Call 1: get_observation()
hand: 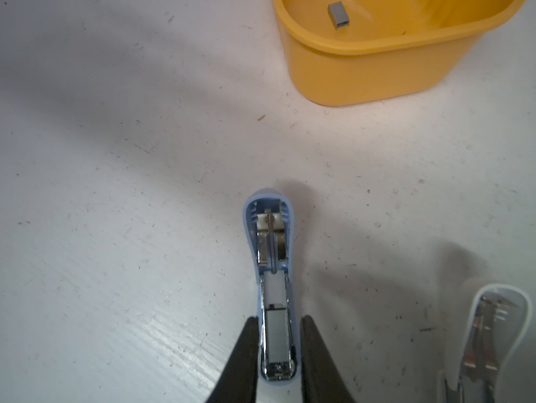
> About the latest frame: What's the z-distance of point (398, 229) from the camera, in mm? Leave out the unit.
157
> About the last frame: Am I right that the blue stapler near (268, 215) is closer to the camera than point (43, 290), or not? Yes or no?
Yes
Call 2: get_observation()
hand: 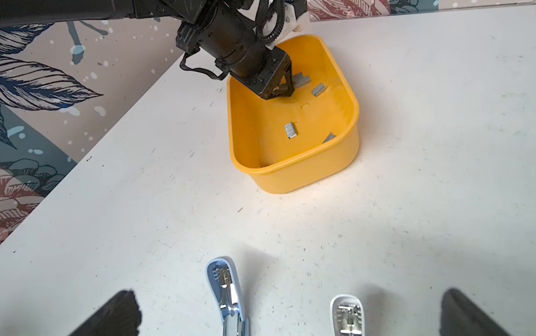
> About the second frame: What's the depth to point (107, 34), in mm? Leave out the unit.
711
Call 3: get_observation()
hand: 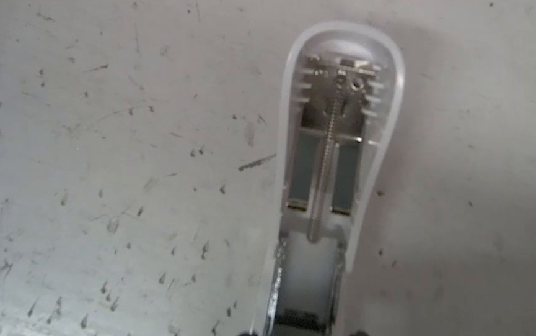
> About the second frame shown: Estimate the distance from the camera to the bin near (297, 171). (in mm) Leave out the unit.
354
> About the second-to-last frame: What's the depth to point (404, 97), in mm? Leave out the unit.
403
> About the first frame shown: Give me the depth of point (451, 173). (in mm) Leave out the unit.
165
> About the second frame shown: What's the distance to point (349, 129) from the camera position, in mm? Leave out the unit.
323
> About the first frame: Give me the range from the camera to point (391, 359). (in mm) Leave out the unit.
135
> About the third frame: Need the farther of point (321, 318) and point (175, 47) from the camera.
point (175, 47)
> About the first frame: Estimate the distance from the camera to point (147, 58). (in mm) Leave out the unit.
230
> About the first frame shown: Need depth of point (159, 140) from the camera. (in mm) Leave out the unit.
200
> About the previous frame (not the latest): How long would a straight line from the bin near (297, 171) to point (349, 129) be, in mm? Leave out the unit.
75
